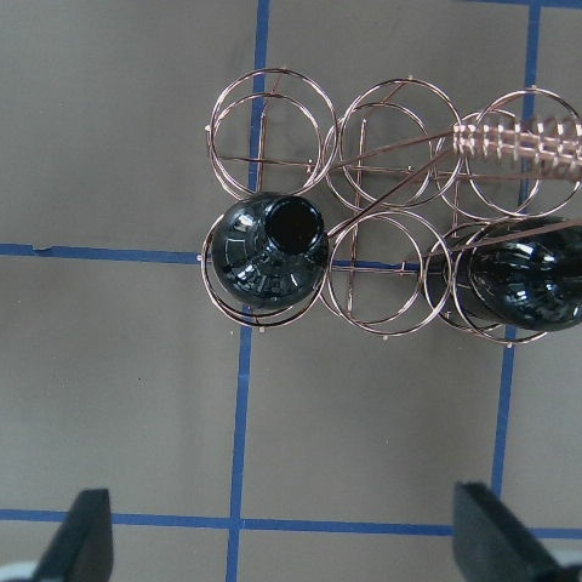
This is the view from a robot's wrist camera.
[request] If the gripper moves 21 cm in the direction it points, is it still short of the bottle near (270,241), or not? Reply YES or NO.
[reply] NO
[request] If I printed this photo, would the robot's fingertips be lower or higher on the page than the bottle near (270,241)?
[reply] lower
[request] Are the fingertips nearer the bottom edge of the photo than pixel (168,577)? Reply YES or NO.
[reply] NO
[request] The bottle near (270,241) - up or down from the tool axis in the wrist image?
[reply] up
